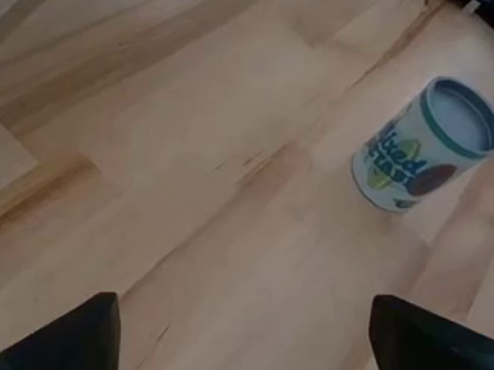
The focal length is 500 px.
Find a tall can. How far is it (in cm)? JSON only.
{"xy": [441, 136], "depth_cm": 32.0}
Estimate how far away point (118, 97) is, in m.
0.344
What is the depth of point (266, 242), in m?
0.335
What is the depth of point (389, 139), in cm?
35.7
